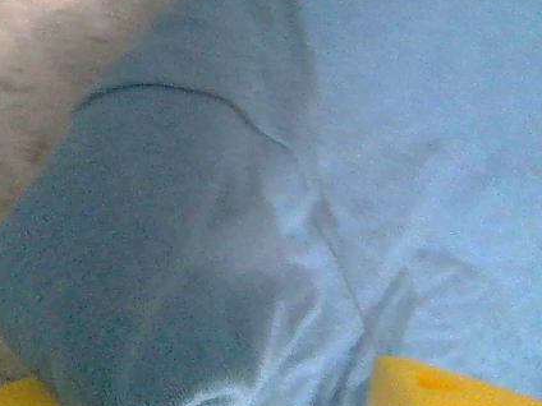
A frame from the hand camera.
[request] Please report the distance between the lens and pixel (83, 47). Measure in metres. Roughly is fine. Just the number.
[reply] 0.09
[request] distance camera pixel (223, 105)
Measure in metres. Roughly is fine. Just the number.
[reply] 0.11
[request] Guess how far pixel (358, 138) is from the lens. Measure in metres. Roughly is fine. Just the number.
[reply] 0.15
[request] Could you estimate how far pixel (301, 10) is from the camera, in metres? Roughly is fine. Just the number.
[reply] 0.12
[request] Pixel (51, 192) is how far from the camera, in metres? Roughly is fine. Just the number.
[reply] 0.08
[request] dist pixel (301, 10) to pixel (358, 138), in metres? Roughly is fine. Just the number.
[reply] 0.04
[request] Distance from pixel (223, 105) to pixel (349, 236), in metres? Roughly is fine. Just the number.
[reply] 0.07
